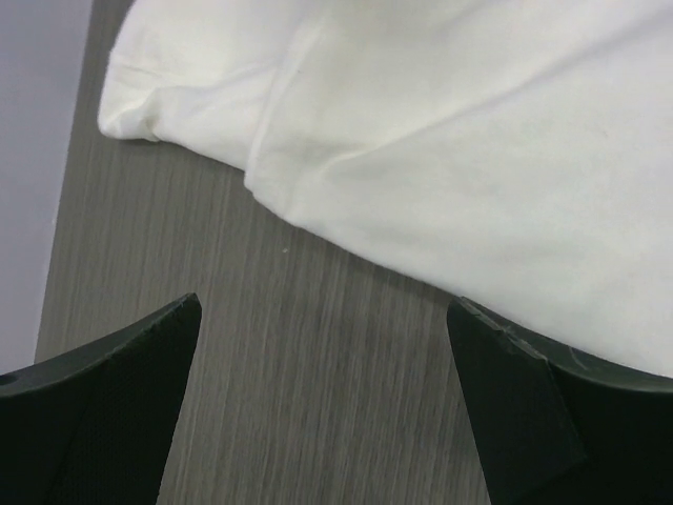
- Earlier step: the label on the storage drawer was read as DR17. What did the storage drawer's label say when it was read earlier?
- DR17
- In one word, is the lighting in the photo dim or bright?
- Dim
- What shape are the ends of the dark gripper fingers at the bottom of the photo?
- Pointed, like wedges
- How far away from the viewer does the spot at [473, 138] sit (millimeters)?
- roughly 179 mm
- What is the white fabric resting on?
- The white fabric is on a dark grey surface with a streaky grain.
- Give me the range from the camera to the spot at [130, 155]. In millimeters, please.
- roughly 330 mm
